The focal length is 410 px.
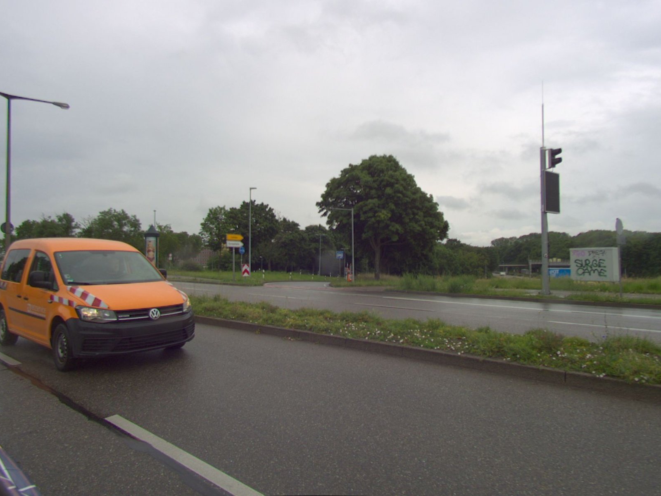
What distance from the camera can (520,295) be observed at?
1780cm

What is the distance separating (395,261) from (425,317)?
194ft

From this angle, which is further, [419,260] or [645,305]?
[419,260]

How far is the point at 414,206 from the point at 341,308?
2721cm

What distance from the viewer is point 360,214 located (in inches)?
1470

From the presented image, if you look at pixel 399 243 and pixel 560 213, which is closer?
pixel 560 213

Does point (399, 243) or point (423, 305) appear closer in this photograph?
point (423, 305)

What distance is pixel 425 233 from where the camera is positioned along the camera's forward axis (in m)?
37.6

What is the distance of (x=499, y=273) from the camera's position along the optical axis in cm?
2955

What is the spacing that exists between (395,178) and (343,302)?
24.6 m

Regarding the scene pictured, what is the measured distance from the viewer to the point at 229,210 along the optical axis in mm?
75204

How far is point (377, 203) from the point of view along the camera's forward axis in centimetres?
3680

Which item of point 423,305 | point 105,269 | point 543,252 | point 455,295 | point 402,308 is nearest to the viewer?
point 105,269

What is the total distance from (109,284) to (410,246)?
133 feet

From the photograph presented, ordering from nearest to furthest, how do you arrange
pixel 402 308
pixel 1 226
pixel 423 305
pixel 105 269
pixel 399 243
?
pixel 105 269 → pixel 402 308 → pixel 423 305 → pixel 1 226 → pixel 399 243

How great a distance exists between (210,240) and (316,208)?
31628 millimetres

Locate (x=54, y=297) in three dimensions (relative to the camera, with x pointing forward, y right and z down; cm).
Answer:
(627, -425, 74)

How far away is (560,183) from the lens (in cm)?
1798

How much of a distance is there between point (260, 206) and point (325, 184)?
121ft

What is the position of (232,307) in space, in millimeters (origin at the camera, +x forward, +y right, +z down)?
(9021, -2159, 1279)

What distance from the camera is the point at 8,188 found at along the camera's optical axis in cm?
2155

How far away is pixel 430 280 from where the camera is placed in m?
21.7

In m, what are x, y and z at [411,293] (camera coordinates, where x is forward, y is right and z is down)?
(22.40, 4.36, 2.38)
